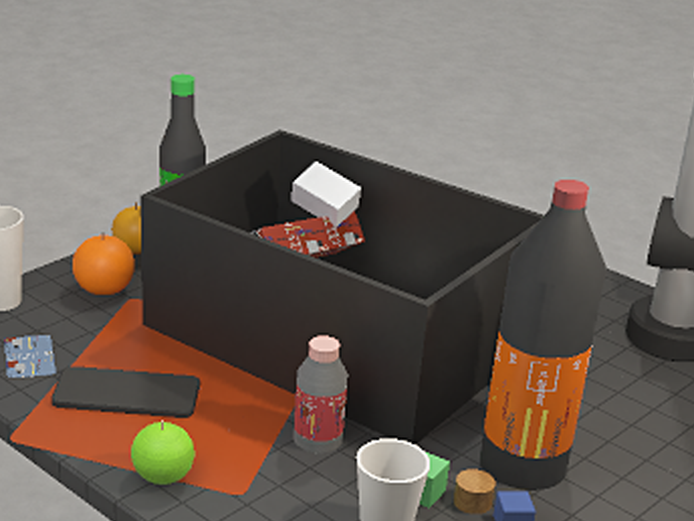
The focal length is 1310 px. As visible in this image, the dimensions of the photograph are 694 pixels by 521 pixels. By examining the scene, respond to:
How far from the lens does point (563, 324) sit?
123.4cm

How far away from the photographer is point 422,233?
158.6 centimetres

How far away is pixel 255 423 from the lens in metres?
1.39

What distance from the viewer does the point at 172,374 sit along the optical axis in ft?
4.75

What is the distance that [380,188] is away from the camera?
1599 millimetres

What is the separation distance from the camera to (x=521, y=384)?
1.27 metres

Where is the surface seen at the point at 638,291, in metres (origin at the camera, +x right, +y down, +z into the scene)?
(0.366, 0.042, 1.708)

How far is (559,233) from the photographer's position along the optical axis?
1.22m

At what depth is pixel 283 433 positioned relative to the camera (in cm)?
137.8

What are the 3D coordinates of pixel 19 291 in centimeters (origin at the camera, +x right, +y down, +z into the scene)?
(-39.9, 3.7, 156.8)

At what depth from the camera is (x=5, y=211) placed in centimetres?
155.7
